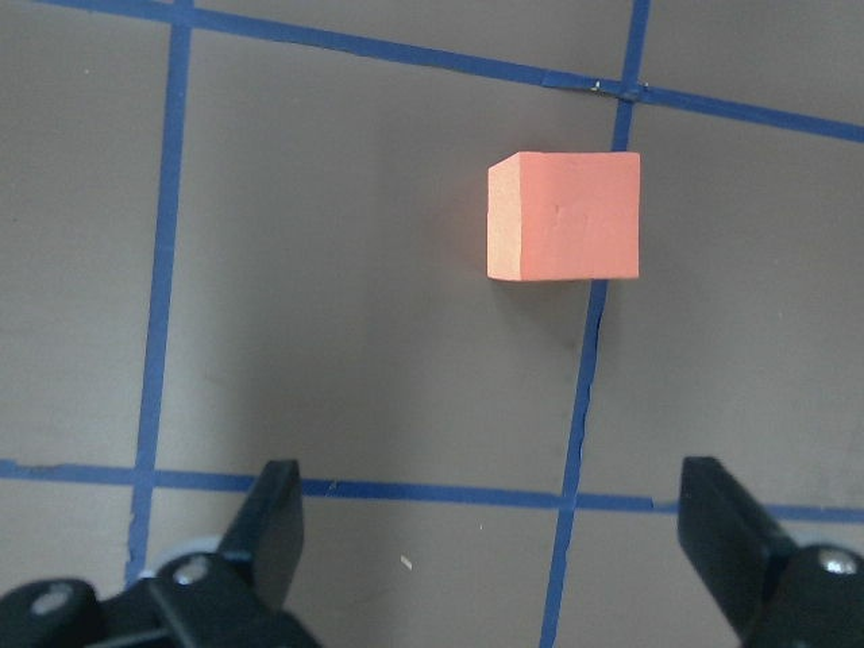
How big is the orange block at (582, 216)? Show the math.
Physical size: about 8.0 cm
Edges: (488, 216), (637, 216)
Apparent size = 637 - 488 = 149 px
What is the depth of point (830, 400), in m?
0.401
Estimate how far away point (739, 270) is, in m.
0.381
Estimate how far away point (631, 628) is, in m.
0.394
